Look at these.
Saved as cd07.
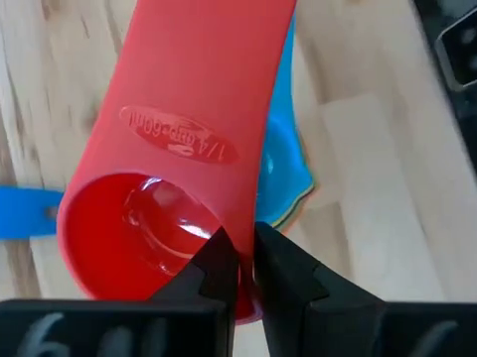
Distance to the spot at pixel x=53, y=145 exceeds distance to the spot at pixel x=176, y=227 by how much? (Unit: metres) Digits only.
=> 0.098
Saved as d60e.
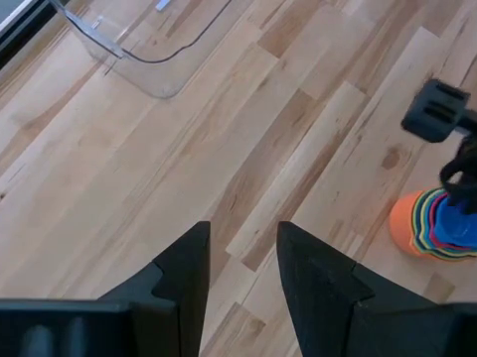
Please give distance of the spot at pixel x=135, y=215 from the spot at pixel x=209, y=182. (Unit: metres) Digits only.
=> 0.098
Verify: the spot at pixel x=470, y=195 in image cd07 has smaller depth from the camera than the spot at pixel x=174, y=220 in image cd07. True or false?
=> False
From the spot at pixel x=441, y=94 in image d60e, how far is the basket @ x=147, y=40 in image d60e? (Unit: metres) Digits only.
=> 0.345
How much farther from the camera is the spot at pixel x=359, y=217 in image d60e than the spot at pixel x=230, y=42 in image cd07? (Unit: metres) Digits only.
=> 0.332
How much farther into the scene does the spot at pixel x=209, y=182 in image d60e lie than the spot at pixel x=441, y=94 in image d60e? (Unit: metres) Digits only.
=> 0.136
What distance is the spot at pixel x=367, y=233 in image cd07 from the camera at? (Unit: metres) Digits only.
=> 0.231
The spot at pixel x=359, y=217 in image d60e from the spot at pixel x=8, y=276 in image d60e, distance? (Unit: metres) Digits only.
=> 0.421
